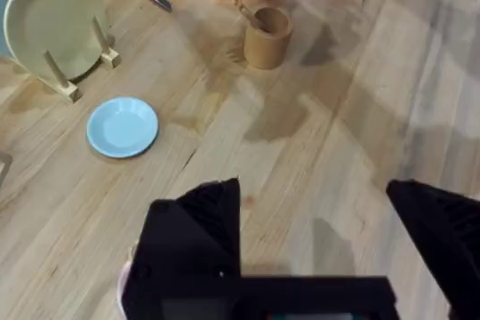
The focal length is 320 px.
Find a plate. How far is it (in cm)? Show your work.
Position in the image: (124, 121)
Edges: (87, 127), (157, 127)
Apparent size = 157 - 87 = 70 px
Real size ≈ 7.7 cm
Distance from the camera = focal length * real size / apparent size = 320 * 7.7 / 70 = 35.2 cm
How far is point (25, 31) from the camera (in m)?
0.315
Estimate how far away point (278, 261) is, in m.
0.334
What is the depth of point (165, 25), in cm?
45.0
